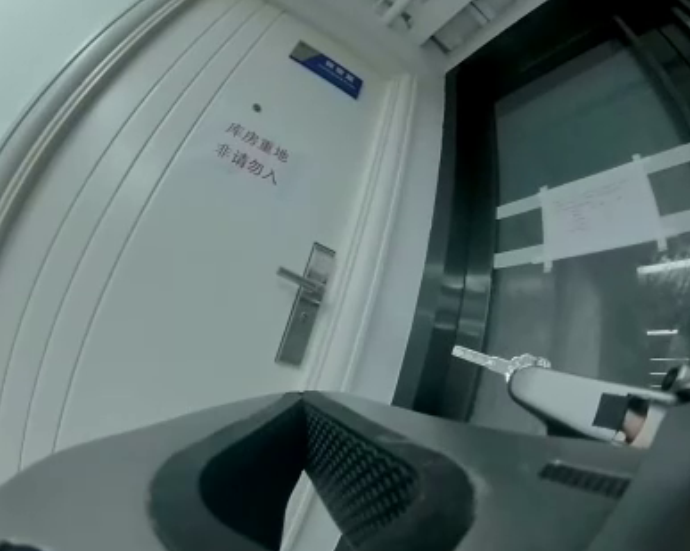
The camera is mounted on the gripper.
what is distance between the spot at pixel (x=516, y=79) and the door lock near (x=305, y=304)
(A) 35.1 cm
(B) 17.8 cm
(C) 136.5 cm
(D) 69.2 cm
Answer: C
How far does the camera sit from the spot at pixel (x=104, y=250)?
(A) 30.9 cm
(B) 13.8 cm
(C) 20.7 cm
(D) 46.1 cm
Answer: D
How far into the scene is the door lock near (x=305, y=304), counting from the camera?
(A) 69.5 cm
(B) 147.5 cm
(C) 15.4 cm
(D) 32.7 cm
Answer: A
